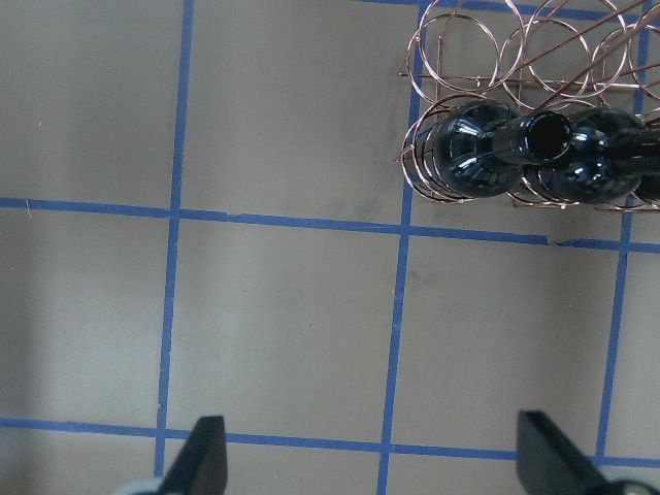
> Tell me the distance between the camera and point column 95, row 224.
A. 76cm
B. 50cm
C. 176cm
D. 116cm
B. 50cm
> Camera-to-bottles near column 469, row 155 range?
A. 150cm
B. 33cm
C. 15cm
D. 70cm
B. 33cm
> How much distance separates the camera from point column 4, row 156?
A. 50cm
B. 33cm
A. 50cm
